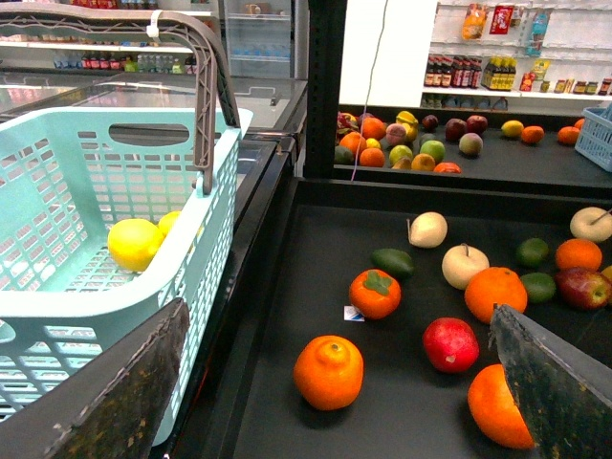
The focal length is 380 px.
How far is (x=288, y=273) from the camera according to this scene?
75.3cm

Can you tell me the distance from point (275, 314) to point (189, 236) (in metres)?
0.45

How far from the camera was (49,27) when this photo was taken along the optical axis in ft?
0.90

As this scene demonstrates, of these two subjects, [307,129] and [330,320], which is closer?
[330,320]

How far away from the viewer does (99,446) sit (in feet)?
0.21

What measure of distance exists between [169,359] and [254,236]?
49.4 cm

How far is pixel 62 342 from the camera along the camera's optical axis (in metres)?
0.21

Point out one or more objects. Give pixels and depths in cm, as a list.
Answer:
- bright yellow lemon (135,244): 45.8 cm
- pale teal slotted basket (57,205): 48.3 cm

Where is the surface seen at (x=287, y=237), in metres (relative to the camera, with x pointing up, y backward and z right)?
(-0.008, -0.821, -0.039)

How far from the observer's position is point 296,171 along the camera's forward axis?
40.04 inches

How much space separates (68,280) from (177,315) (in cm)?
46.4

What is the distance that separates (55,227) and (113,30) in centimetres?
29.9

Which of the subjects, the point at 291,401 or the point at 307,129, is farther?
the point at 307,129

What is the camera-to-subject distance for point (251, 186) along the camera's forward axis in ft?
2.37

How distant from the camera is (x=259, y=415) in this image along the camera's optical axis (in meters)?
0.49

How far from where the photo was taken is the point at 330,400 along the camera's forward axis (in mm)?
476

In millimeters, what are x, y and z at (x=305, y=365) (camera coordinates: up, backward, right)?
(-169, -489, 0)

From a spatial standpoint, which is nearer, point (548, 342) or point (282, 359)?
point (548, 342)
